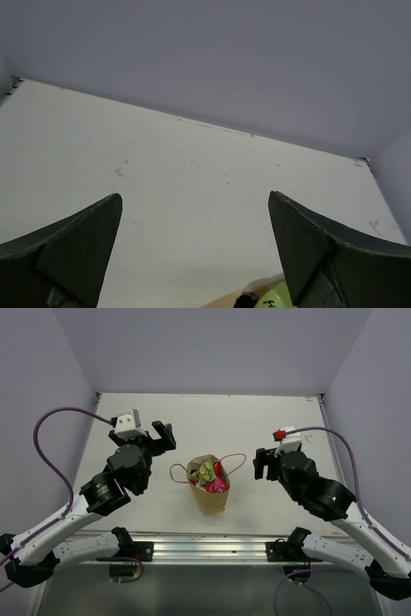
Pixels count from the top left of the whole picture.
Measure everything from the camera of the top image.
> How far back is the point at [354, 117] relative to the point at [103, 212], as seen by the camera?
Measured from the camera, the point at [354, 117] sits behind the point at [103, 212] by 25.8 inches.
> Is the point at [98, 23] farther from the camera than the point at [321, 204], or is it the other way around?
Between the point at [321, 204] and the point at [98, 23], the one that lies farther from the camera is the point at [321, 204].
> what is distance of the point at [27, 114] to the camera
Looking through the camera, the point at [27, 114] is about 23.2 inches away.
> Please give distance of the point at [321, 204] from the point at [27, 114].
The estimated distance from the point at [27, 114] to the point at [321, 204] is 31.1 inches.
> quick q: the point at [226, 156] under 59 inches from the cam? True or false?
True.
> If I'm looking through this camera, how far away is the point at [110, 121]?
The point at [110, 121] appears at a camera distance of 25.6 inches.
